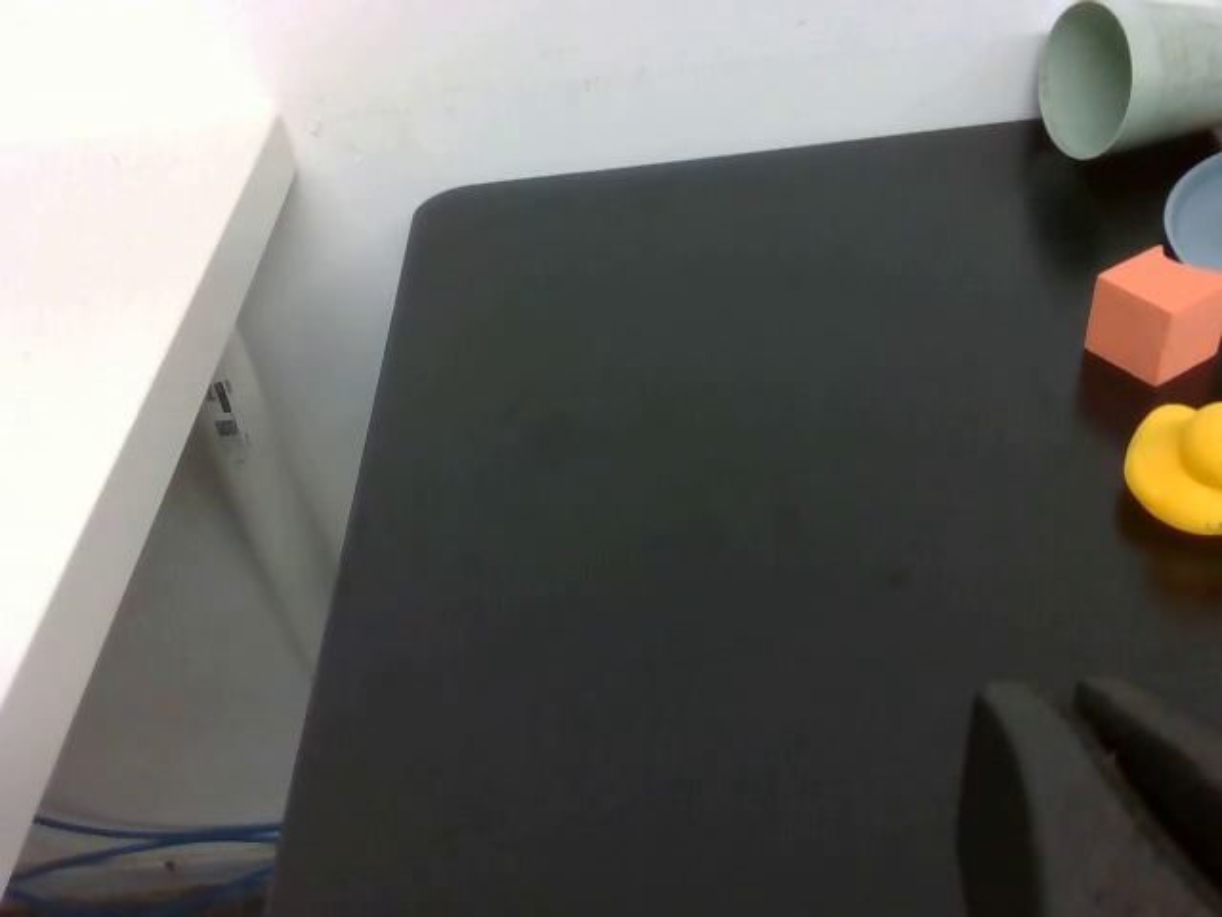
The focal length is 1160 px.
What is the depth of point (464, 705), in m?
0.389
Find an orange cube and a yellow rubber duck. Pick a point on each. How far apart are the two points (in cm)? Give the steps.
Orange cube: at (1156, 306), depth ≈ 47.6 cm
Yellow rubber duck: at (1173, 463), depth ≈ 42.4 cm
Offset across the image ≈ 6.7 cm
Depth offset = 47.6 − 42.4 = 5.2 cm
Total distance = √(offset across the image² + depth offset²) = √(6.7² + 5.2²) = 8.5 cm
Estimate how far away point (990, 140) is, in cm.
67.8
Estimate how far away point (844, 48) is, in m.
0.660
